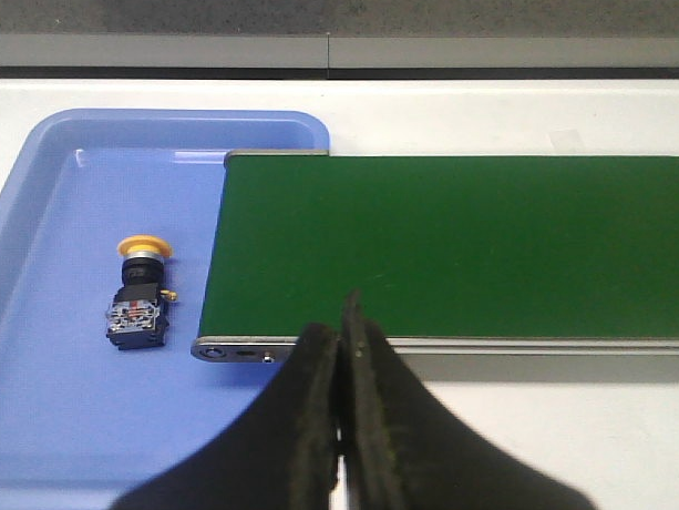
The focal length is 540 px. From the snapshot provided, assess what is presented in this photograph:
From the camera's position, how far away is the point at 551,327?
0.331 meters

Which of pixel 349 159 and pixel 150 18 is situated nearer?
pixel 349 159

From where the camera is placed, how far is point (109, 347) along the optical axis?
390mm

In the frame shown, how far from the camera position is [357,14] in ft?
1.651

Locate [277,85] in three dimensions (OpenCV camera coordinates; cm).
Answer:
(-6.5, -17.6, 56.0)

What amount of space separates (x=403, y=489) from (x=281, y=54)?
54.0 centimetres

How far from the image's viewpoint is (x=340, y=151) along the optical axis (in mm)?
509

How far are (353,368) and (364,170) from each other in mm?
321

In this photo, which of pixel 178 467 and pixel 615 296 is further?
pixel 615 296

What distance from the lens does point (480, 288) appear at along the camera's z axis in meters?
0.347

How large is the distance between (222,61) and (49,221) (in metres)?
0.231

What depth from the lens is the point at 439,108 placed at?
54.3 cm

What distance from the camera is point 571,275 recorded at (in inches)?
13.87

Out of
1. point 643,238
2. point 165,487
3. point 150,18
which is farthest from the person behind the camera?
point 150,18

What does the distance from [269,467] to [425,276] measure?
29.4cm

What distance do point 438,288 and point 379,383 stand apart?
0.266 m

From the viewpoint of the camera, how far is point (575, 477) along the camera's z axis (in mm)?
347

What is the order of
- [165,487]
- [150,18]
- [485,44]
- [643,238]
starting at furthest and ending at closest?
[485,44], [150,18], [643,238], [165,487]

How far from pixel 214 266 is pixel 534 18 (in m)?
0.382

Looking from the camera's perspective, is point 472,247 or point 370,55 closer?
point 472,247

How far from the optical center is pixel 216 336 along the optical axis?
0.324 m

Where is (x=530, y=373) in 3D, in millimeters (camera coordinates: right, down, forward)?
(133, 82, 386)

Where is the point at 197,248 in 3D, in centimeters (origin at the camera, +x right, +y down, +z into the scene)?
(-11.5, -0.5, 44.0)
